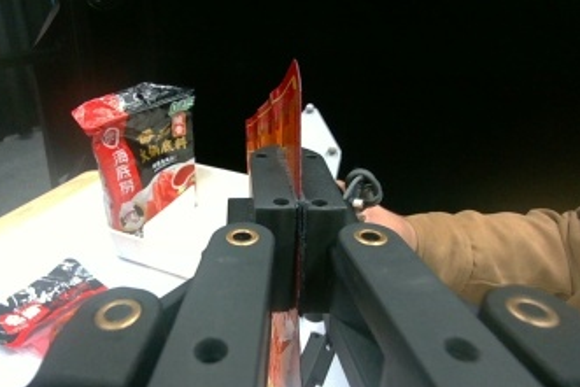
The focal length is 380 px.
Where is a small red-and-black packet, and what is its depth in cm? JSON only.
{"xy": [28, 319], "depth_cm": 39.0}
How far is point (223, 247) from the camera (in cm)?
7.5
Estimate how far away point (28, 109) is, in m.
2.385
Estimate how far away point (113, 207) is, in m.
0.458
